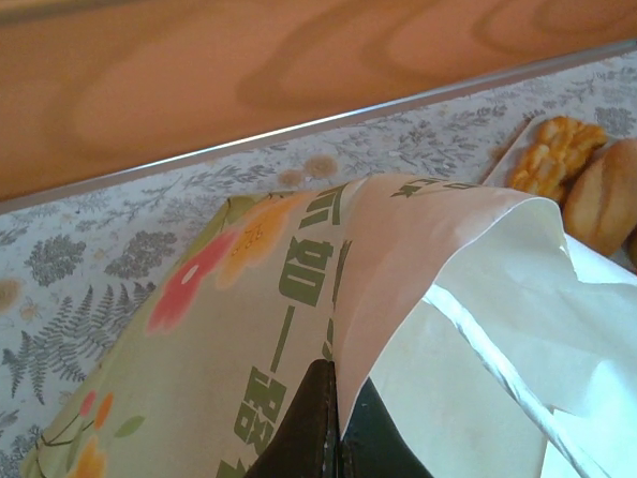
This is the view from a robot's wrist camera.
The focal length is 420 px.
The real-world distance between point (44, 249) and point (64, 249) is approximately 22 millimetres.
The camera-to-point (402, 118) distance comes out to 555 millimetres.
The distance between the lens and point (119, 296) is 407 millimetres.
